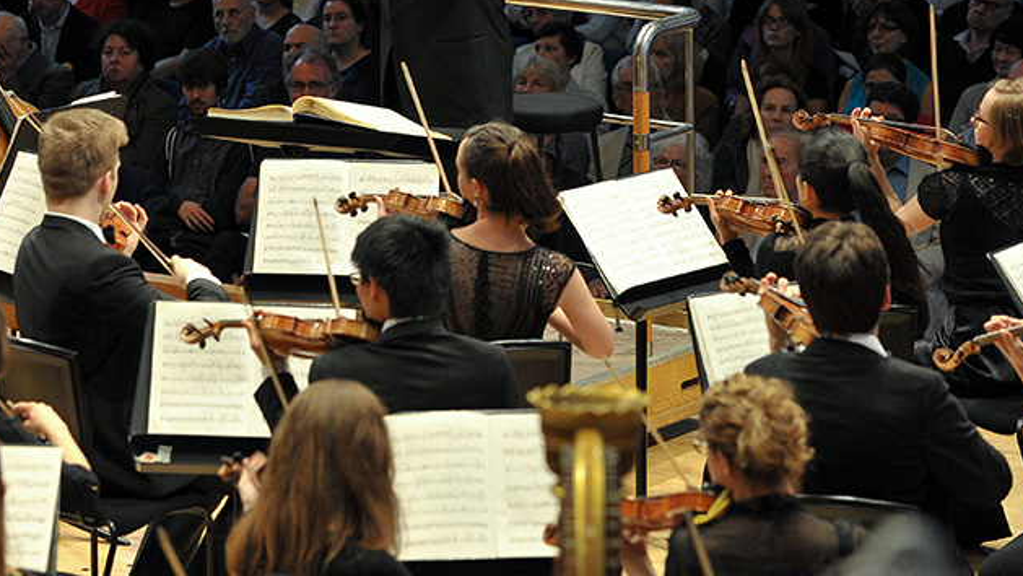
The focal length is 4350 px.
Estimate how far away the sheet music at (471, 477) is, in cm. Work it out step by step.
Opposite edges: (392, 482), (556, 482)
True size ≈ 25.4 cm
Apparent size = 556 - 392 = 164 px
Depth = focal length * true size / apparent size = 4350 * 25.4 / 164 = 673.7 cm
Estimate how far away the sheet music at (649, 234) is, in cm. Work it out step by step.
Opposite edges: (559, 194), (726, 265)
True size ≈ 38.2 cm
Apparent size = sqrt((726 - 559)^2 + (265 - 194)^2) = 181 px
Depth = focal length * true size / apparent size = 4350 * 38.2 / 181 = 918.1 cm
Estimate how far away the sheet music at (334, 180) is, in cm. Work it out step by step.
Opposite edges: (258, 187), (439, 192)
True size ≈ 36.8 cm
Apparent size = sqrt((439 - 258)^2 + (192 - 187)^2) = 181 px
Depth = focal length * true size / apparent size = 4350 * 36.8 / 181 = 884.4 cm
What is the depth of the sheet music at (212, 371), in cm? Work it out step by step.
Opposite edges: (130, 431), (271, 431)
True size ≈ 24.9 cm
Apparent size = 271 - 130 = 141 px
Depth = focal length * true size / apparent size = 4350 * 24.9 / 141 = 768.2 cm
